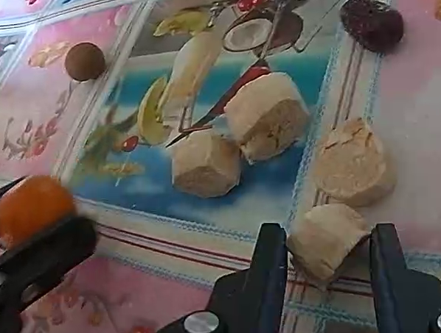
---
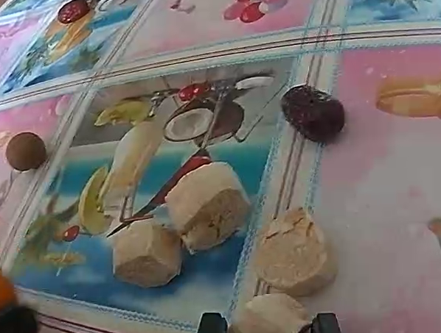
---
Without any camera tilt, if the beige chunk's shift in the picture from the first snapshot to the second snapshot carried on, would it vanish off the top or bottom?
Bottom.
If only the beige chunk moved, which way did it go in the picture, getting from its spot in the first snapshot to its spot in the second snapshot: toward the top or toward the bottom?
Toward the bottom.
